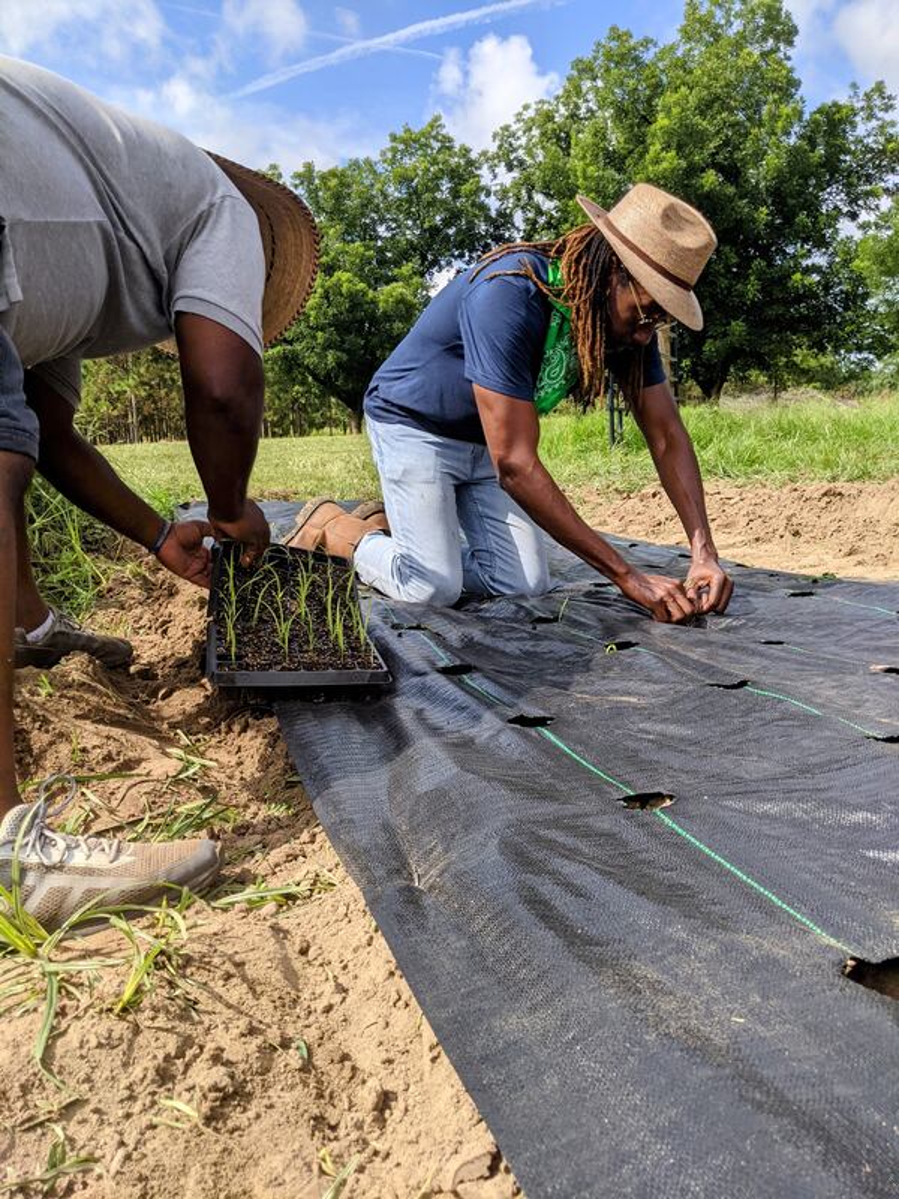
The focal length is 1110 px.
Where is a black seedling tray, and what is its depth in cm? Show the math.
Position in the image: (283, 678)
Endpoints: (209, 603), (376, 691)
Span in the image = sqrt((376 - 209)**2 + (691 - 603)**2) = 189 px
Actual span ~ 34.1 cm
Depth = focal length * actual span / span in the image = 1110 * 34.1 / 189 = 200.3 cm
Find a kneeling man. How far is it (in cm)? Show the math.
Position in the image: (501, 400)
Endpoints: (399, 598), (677, 200)
Span in the image = sqrt((677 - 399)**2 + (598 - 200)**2) = 485 px
Actual span ~ 112.8 cm
Depth = focal length * actual span / span in the image = 1110 * 112.8 / 485 = 258.2 cm
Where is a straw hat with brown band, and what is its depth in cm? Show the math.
Position in the image: (276, 248)
Endpoints: (267, 176), (283, 331)
Span in the image = sqrt((283 - 267)**2 + (331 - 176)**2) = 156 px
Actual span ~ 28.7 cm
Depth = focal length * actual span / span in the image = 1110 * 28.7 / 156 = 204.2 cm
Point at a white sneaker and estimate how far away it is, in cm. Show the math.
Position in the image: (71, 643)
Endpoints: (15, 643), (134, 648)
Span in the image = sqrt((134 - 15)**2 + (648 - 643)**2) = 119 px
Actual span ~ 22.7 cm
Depth = focal length * actual span / span in the image = 1110 * 22.7 / 119 = 211.7 cm
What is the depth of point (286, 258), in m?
2.043
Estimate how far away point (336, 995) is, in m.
1.371
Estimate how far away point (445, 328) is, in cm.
269.1
